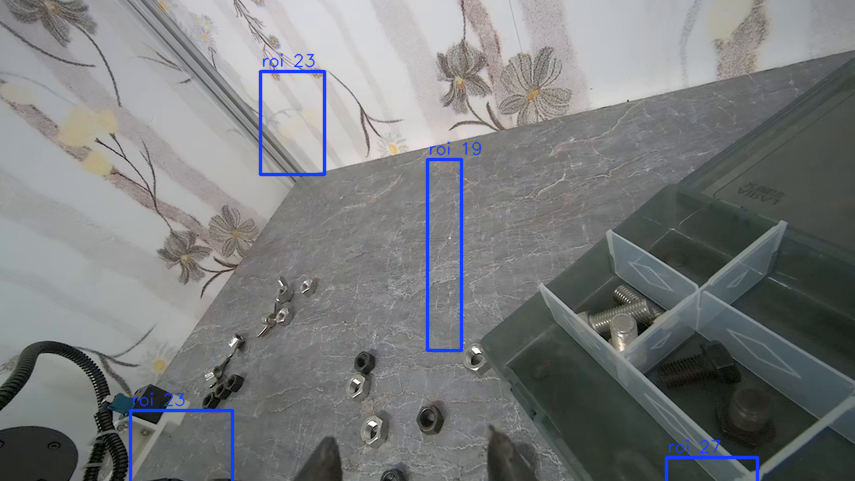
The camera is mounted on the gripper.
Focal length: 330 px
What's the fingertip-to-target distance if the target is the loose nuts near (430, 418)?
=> about 0.228 metres
